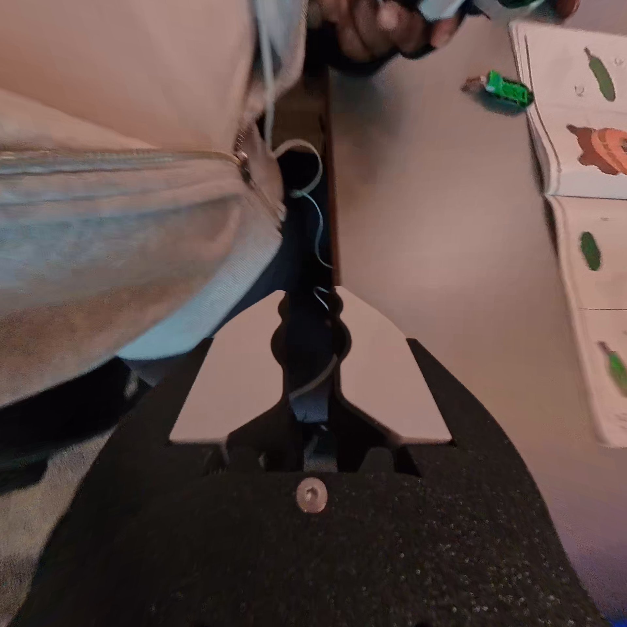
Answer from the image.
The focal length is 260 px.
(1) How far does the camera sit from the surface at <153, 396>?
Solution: ~7 centimeters
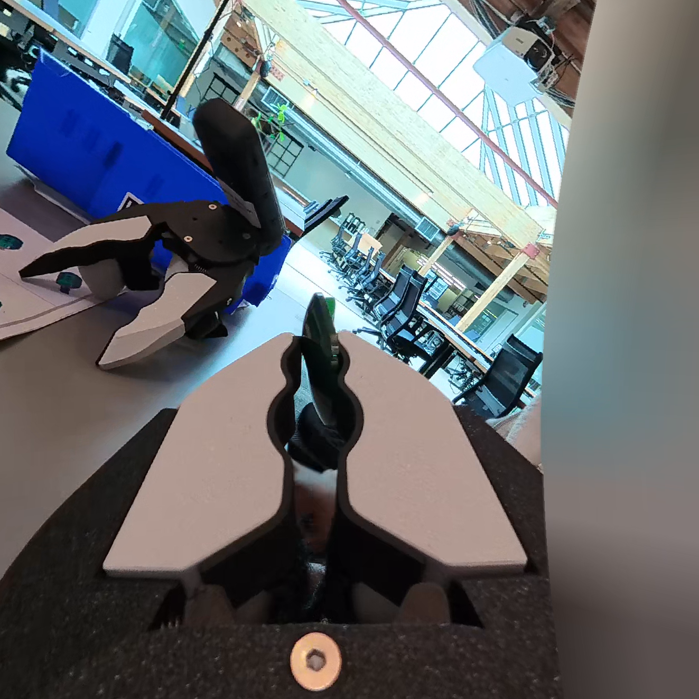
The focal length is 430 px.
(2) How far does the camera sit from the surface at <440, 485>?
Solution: ~8 centimeters
